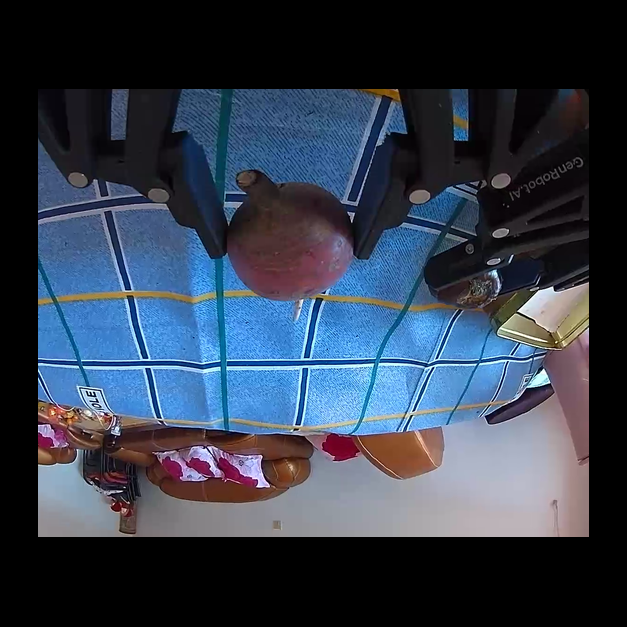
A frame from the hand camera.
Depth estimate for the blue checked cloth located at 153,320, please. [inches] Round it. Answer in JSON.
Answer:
{"value_in": 8}
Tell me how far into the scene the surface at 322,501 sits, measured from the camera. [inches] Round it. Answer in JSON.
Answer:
{"value_in": 86}
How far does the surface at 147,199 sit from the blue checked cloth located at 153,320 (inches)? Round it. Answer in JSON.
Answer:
{"value_in": 4}
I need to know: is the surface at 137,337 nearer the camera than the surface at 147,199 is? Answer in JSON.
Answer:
{"value": false}
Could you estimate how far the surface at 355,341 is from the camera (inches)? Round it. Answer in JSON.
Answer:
{"value_in": 11}
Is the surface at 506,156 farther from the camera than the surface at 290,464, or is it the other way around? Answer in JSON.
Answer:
{"value": "surface at 290,464"}
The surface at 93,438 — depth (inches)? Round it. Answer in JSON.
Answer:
{"value_in": 83}
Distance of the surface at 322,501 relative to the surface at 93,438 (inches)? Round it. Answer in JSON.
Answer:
{"value_in": 94}
